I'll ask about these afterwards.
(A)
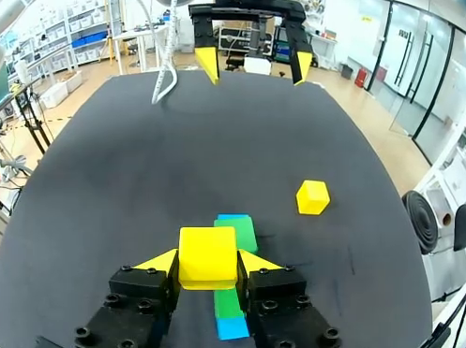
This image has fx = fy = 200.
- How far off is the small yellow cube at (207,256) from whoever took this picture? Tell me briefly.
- Around 0.098 meters.
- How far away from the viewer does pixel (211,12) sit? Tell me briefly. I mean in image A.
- 0.162 meters, roughly.
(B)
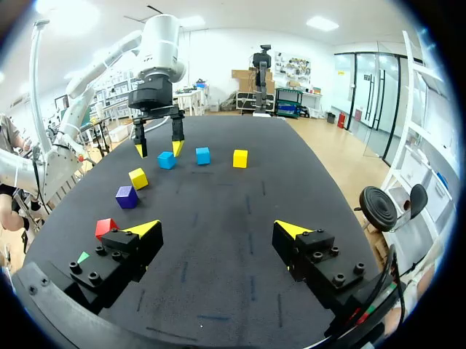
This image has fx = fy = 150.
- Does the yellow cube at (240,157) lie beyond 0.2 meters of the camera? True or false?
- True
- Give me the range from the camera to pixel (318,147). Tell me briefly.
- Somewhere near 2.153 meters.
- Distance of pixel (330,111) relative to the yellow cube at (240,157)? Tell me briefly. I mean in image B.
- About 5.248 meters apart.
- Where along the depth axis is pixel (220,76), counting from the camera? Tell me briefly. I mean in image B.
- Roughly 3.695 meters from the viewpoint.
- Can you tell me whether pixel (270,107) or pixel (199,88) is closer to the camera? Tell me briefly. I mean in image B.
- Pixel (199,88) is closer to the camera.
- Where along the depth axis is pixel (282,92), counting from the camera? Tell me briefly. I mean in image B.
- About 3.686 meters from the camera.
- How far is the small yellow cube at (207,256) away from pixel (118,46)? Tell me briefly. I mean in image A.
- Around 2.373 meters, point to point.
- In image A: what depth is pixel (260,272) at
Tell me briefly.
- 0.078 meters or so.
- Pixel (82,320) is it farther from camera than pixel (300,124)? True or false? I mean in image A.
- False
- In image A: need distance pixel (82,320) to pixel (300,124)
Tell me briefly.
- 0.454 meters or so.
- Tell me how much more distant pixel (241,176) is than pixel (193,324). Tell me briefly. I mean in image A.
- 0.126 meters behind.
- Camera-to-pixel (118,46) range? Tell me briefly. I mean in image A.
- 1.551 meters.
